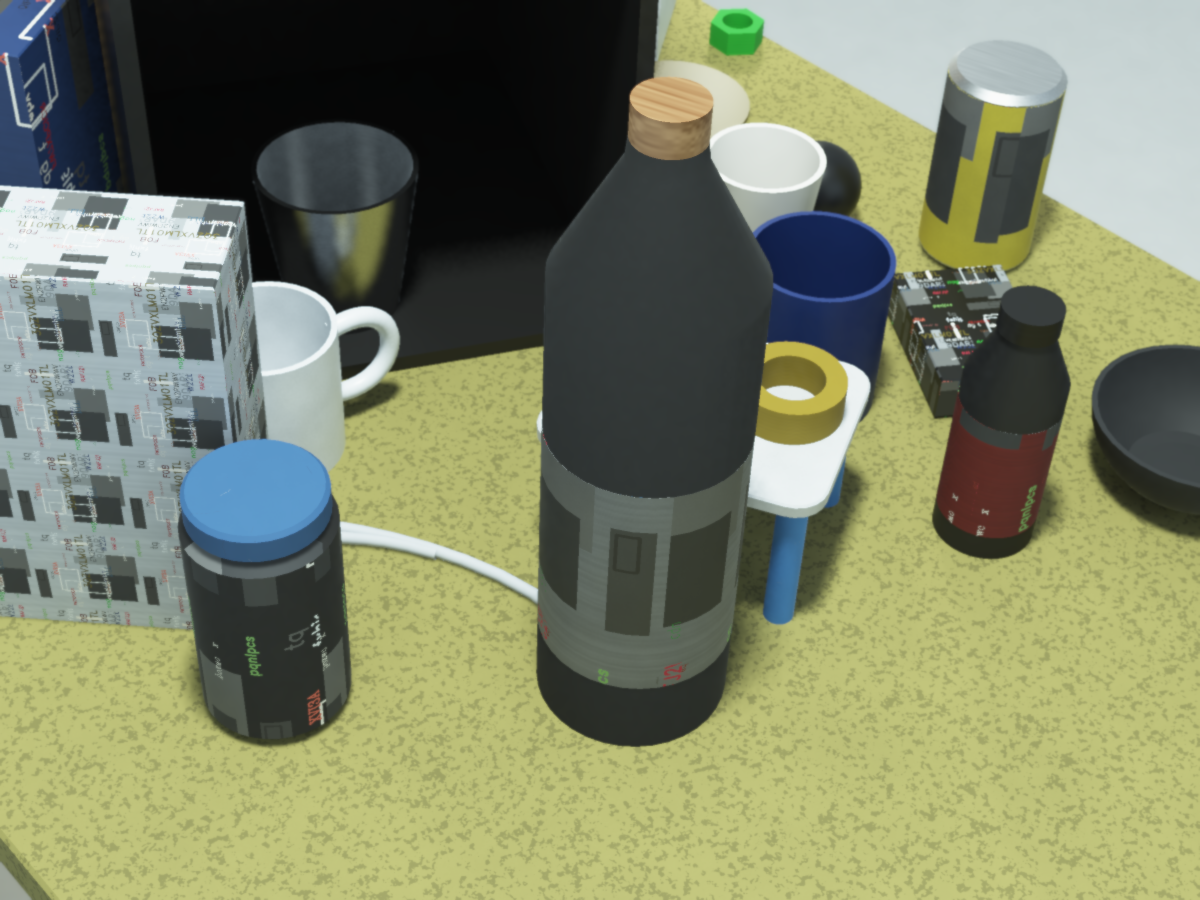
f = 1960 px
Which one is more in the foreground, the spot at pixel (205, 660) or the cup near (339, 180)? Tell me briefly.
Looks like the spot at pixel (205, 660).
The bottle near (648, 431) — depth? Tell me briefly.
Approximately 75.1 centimetres.
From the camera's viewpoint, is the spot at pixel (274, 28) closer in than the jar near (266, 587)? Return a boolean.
false
